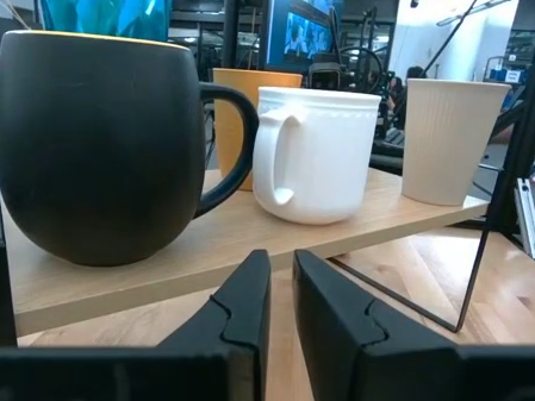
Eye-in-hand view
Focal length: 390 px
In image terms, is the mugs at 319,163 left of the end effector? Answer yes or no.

No

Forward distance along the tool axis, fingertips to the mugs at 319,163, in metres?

Approx. 0.138 m.

